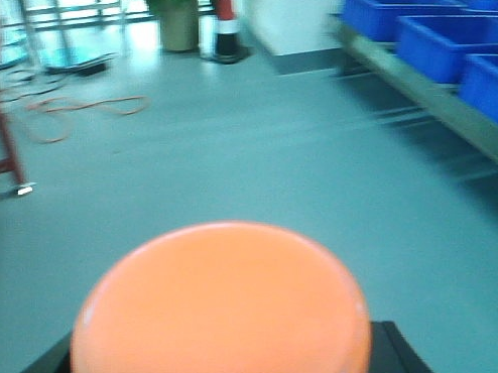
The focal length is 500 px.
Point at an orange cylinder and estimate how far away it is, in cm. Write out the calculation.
Location: (220, 326)
Edge pixels: (72, 349), (370, 349)
Size in pixels = 370 − 72 = 298 px
True size ≈ 5.3 cm
Depth = focal length × true size ÷ size in pixels = 500 × 5.3 ÷ 298 = 8.9 cm
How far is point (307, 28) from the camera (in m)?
2.87
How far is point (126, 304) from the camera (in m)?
0.10
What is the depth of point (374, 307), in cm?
148.1
